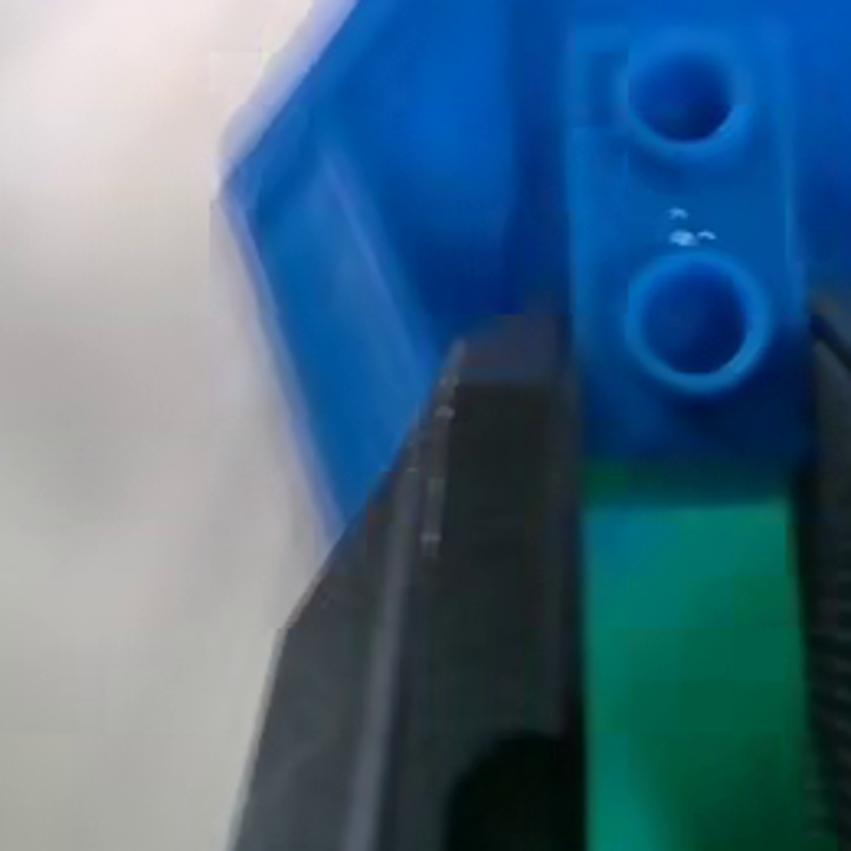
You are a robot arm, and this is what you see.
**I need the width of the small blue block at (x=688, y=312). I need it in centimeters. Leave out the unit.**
1.6

